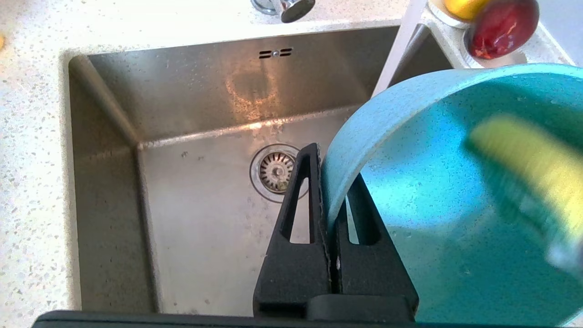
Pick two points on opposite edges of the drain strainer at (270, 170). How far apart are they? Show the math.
True span ≈ 9.5 cm
Opposite edges: (263, 196), (278, 144)
Span in pixels = √((278 − 263)² + (196 − 144)²) = 54 px
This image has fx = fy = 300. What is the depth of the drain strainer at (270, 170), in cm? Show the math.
Depth = focal length × true span / span in pixels = 300 × 9.5 / 54 = 52.8 cm
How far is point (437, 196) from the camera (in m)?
0.170
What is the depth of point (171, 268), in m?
0.422
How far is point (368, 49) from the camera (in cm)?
43.1
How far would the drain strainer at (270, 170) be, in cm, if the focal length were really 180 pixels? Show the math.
Depth = focal length × true span / span in pixels = 180 × 9.5 / 54 = 31.7 cm
